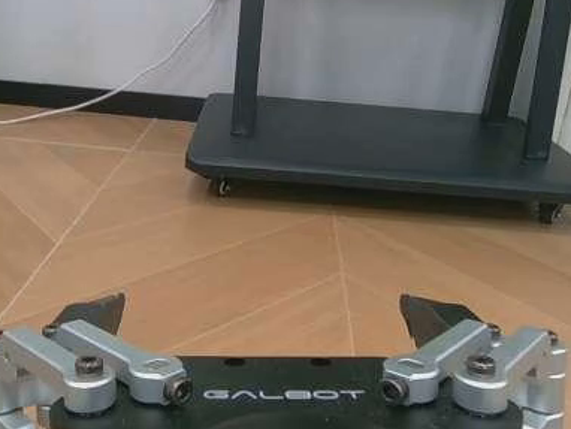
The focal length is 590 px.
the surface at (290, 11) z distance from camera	49.8 inches.
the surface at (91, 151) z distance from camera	44.6 inches.
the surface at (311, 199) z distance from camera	40.6 inches.
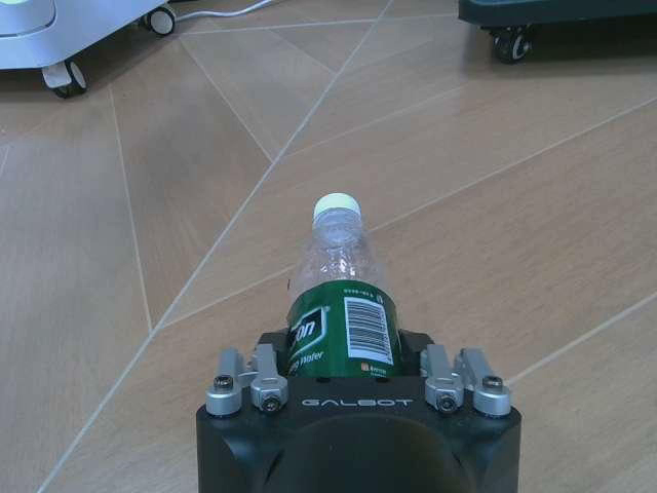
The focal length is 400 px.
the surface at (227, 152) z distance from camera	16.6 inches.
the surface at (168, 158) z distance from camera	17.0 inches.
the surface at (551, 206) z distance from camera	11.3 inches.
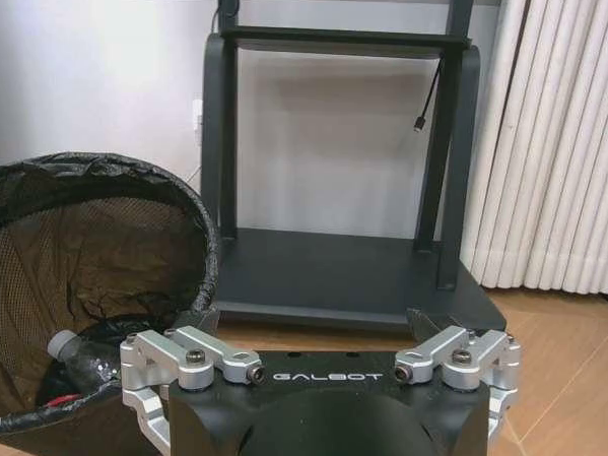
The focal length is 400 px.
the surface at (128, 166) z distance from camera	13.8 inches.
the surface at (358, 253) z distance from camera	40.4 inches.
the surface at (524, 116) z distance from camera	35.1 inches.
